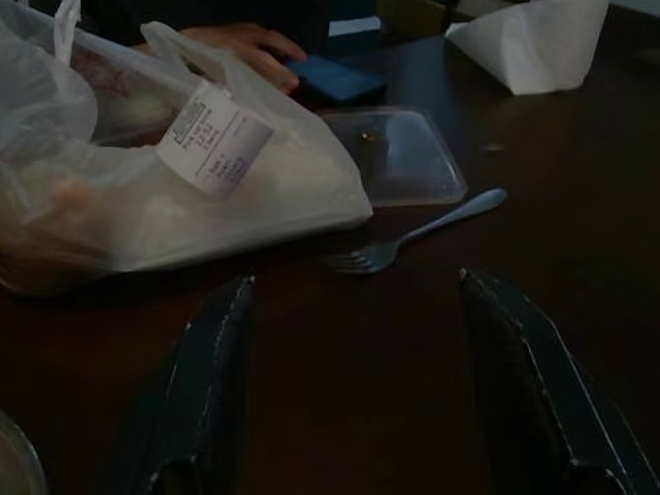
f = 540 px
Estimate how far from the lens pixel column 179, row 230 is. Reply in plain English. The camera's distance to pixel column 179, row 230 comes out to 32.9 centimeters.
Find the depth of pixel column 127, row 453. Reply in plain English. From the lens, pixel column 127, row 453 is about 6.6 centimeters away.
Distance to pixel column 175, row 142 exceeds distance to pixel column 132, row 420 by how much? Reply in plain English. With pixel column 132, row 420 set to zero depth, pixel column 175, row 142 sits at 24.0 centimeters.
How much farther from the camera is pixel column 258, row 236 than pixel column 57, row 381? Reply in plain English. Pixel column 258, row 236 is farther from the camera than pixel column 57, row 381 by 5.4 centimeters.
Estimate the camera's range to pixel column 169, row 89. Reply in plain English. The camera's distance to pixel column 169, row 89 comes out to 37.4 centimeters.
